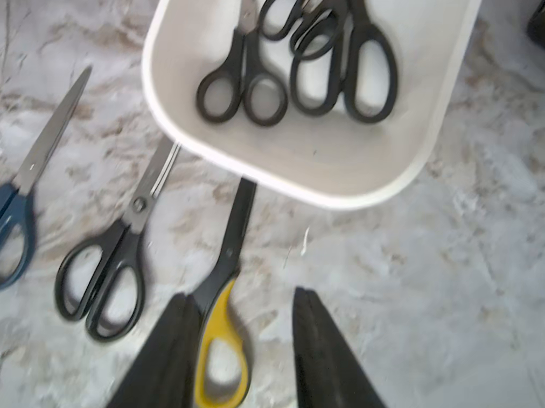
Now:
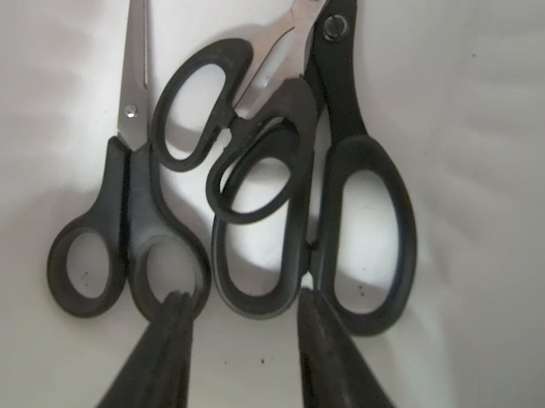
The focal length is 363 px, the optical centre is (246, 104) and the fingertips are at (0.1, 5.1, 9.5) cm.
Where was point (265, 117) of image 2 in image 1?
[319, 12]
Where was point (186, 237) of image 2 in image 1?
[275, 78]
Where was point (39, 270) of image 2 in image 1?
[192, 99]
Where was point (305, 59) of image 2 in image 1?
out of view
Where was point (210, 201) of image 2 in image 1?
[289, 55]
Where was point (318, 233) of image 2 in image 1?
[346, 73]
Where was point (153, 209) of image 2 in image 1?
[257, 64]
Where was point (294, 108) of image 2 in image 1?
[335, 6]
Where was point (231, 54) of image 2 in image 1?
out of view
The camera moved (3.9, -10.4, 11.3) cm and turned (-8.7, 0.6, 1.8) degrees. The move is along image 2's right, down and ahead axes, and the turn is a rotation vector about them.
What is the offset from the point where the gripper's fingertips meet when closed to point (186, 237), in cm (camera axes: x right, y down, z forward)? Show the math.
In image 1: (275, 78)
Lens distortion: small
With the camera's turn undone = (275, 78) rotated by (8.7, -0.6, -1.8) degrees = (270, 21)
Parallax in y = 21 - 237 = -216 px
Pixels from centre = 21 - 104 = -83 px
Depth = (focal length * move down - pixels from centre * move ahead) / parallax = (363 * (-10.4) - (-83) * 11.3) / (-216) = (-3775.2 - (-937.9)) / (-216) = -2837.3 / (-216) = 13.1 cm
Right of the camera ~ -2.1 cm
Down from the camera ~ 4.5 cm
From the fingertips = (right, down, depth) - fingertips = (-2.1, 4.5, 13.1) - (0.1, 5.1, 9.5) = (-2.2, -0.6, 3.6) cm
Between the fingers? no
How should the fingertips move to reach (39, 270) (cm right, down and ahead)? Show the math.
In image 1: (192, 99)
Lens distortion: small
With the camera's turn undone = (192, 99) rotated by (8.7, -0.6, -1.8) degrees = (186, 45)
Parallax in y = 45 - 270 = -225 px
Pixels from centre = 45 - 104 = -59 px
Depth = (focal length * move down - pixels from centre * move ahead) / parallax = (363 * (-10.4) - (-59) * 11.3) / (-225) = (-3775.2 - (-666.7)) / (-225) = -3108.5 / (-225) = 13.8 cm
Right of the camera ~ -7.9 cm
Down from the camera ~ 5.9 cm
From the fingertips = (right, down, depth) - fingertips = (-7.9, 5.9, 13.8) - (0.1, 5.1, 9.5) = (-8.0, 0.8, 4.3) cm
Between the fingers? no
